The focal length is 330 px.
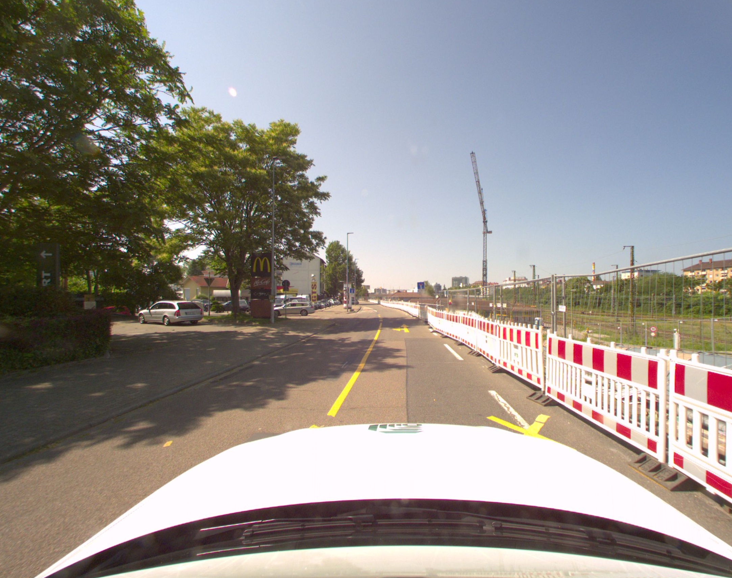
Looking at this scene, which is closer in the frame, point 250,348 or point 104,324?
point 104,324

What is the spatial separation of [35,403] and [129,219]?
20.2 ft

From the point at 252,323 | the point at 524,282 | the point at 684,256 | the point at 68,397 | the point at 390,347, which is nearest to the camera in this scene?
the point at 684,256

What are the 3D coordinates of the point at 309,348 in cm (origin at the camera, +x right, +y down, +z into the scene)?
(-188, 201, 1140)

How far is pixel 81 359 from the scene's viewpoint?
8.18 m

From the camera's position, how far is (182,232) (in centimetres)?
2314

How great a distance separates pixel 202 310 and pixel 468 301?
50.5 feet

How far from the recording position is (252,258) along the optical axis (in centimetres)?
2502

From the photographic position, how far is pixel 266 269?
2228cm

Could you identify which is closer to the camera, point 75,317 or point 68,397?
point 68,397

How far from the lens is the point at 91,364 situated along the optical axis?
803 centimetres

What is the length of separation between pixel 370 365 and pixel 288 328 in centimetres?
1077

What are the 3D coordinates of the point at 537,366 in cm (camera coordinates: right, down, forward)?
(276, 123, 504)

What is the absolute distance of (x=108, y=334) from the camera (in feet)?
29.6

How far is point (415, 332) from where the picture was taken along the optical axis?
15.8 m

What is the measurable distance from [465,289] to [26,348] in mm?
12080

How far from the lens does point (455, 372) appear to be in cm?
690

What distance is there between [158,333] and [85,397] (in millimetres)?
10918

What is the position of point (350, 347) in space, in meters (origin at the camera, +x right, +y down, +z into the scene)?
(-0.48, 1.97, 11.16)

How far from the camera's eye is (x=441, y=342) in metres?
11.7

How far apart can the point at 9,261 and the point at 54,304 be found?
4.27 metres

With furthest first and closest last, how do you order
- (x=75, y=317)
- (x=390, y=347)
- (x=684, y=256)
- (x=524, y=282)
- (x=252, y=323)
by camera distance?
(x=252, y=323) > (x=390, y=347) > (x=75, y=317) > (x=524, y=282) > (x=684, y=256)

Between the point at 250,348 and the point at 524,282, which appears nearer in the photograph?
the point at 524,282
